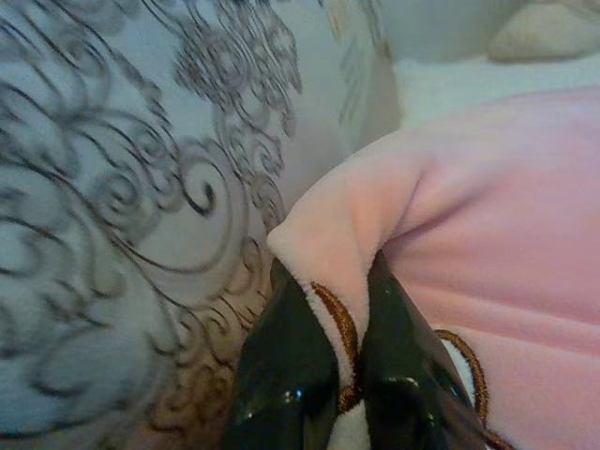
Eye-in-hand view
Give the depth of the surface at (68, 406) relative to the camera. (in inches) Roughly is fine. 3 in
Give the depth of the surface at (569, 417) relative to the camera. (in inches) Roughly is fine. 3 in
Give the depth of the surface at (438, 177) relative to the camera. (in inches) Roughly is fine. 4 in
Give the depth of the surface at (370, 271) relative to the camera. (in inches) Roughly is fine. 3 in
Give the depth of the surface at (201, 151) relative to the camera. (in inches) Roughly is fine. 5 in
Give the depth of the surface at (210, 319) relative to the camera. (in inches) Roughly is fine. 4 in
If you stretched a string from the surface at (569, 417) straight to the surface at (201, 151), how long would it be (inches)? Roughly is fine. 4 in
